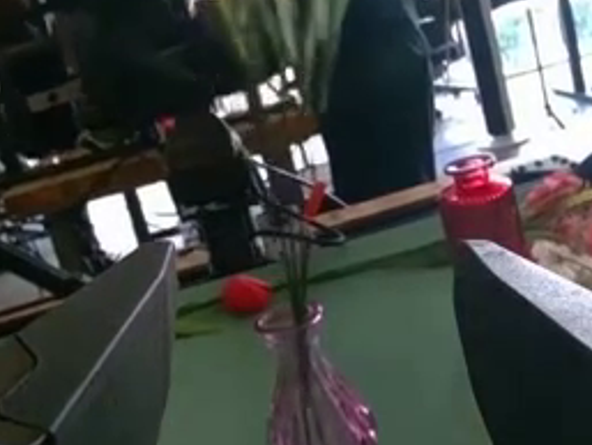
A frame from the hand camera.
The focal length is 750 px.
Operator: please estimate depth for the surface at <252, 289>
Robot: The camera is separated from the surface at <252, 289> by 67.8 centimeters.
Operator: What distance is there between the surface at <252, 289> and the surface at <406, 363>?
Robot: The Euclidean distance from the surface at <252, 289> to the surface at <406, 363> measures 19.1 centimeters.
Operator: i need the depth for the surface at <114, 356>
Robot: The camera is separated from the surface at <114, 356> by 7.3 centimeters.
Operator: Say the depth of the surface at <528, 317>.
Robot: Looking through the camera, the surface at <528, 317> is about 8.5 centimeters away.
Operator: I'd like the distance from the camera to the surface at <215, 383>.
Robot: The camera is separated from the surface at <215, 383> by 57.0 centimeters.
